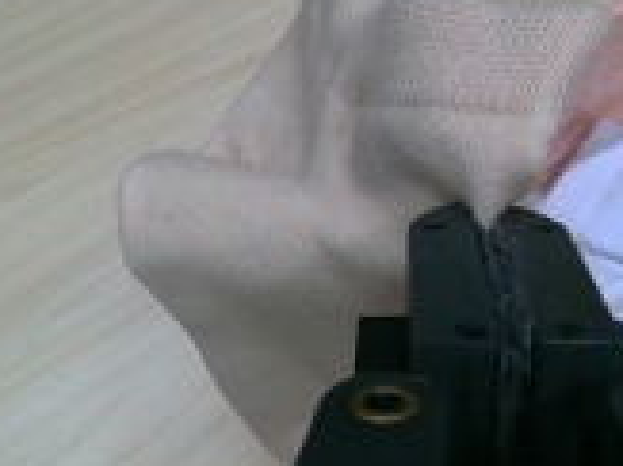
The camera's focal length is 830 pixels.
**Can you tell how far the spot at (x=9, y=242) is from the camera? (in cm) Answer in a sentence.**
Measured from the camera, the spot at (x=9, y=242) is 38.2 centimetres away.

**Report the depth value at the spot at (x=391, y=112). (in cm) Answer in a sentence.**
The image puts the spot at (x=391, y=112) at a depth of 13.2 centimetres.

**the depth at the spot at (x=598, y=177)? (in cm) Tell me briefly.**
The depth at the spot at (x=598, y=177) is 33.9 centimetres.

